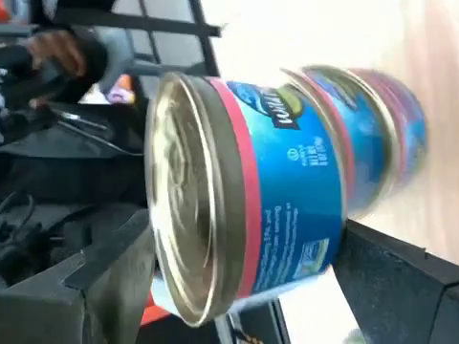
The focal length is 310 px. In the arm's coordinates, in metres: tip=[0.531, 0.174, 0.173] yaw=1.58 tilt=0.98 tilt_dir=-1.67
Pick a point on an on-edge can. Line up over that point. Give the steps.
On-edge can: pixel (247, 190)
Where the gripper would land: (411, 175)
Gap right in the image ≈ 0.020 m, ignoring height (the point only appears left of the landing spot because of the viewpoint)
Gap up in the image ≈ 0.022 m, ignoring height (the point only appears below the landing spot because of the viewpoint)
Image right, in the arm's axes = (cos(yaw), sin(yaw)) = (cos(1.58), sin(1.58)) = (-0.009, 1.000)
Image up, in the arm's axes = (-sin(yaw), cos(yaw)) = (-1.000, -0.009)
Move = gap right * image right + gap up * image up = 0.020 * (-0.009, 1.000) + 0.022 * (-1.000, -0.009) = (-0.022, 0.020) m
Goal = tip + move = (0.531, 0.174) + (-0.022, 0.020) = (0.509, 0.194) m
Distance to move = sqrt((-0.022)^2 + 0.020^2) = 0.030 m
Lined up before moving (within 0.02 m)? 0.030 >= 0.02, so no
